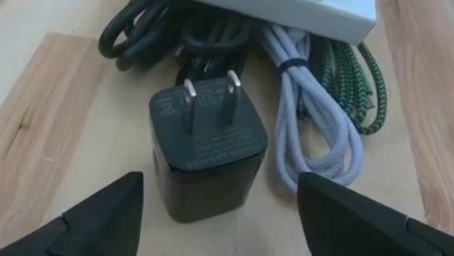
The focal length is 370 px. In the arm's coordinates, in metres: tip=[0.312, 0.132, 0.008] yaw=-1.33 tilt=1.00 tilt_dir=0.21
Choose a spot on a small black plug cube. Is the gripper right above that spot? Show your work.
Small black plug cube: at (206, 147)
Going straight down, the gripper lands at: (223, 183)
Offset right in the image ≈ -0.006 m
Offset up in the image ≈ 0.007 m
Image right, in the arm's axes = (cos(yaw), sin(yaw)) = (cos(-1.33), sin(-1.33)) = (0.238, -0.971)
Image up, in the arm's axes = (-sin(yaw), cos(yaw)) = (0.971, 0.238)
Move = offset right × image right + offset up × image up = -0.006 × (0.238, -0.971) + 0.007 × (0.971, 0.238) = (0.005, 0.007) m
Target = tip + move = (0.312, 0.132) + (0.005, 0.007) = (0.317, 0.139) m
Distance to move = √(0.005² + 0.007²) = 0.009 m
Lined up (within 0.02 m)? 0.009 < 0.02, so yes
